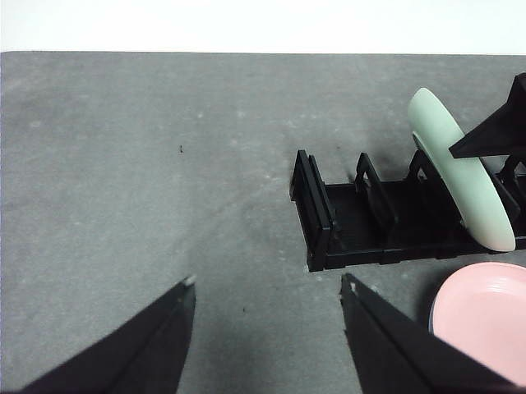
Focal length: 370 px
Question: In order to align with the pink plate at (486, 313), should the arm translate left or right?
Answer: right

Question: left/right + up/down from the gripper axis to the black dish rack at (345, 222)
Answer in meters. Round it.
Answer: 0.09 meters right / 0.12 meters down

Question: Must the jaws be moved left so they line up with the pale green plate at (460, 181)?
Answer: no

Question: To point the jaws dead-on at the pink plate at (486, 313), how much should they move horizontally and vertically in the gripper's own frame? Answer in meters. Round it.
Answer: 0.23 meters right / 0.19 meters down

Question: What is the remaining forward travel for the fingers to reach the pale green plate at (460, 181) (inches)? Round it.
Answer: about 9 inches

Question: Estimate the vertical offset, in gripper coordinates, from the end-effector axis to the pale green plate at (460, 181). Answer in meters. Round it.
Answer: 0.04 meters down

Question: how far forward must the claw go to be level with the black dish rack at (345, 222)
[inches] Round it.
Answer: about 12 inches

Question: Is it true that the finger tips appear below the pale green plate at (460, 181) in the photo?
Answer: yes

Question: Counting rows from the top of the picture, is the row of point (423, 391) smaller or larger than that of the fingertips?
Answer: larger

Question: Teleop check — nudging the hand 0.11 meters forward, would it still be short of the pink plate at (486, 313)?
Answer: yes

